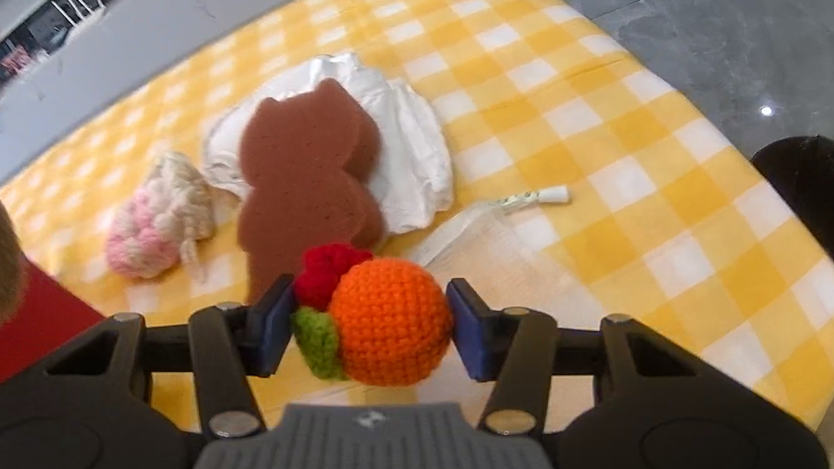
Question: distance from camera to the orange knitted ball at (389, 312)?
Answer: It's 0.118m away.

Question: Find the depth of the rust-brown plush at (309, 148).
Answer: Roughly 0.241m from the viewpoint.

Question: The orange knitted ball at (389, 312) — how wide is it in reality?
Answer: I'd estimate 0.030m.

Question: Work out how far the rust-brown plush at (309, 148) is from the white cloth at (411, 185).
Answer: Approximately 0.057m.

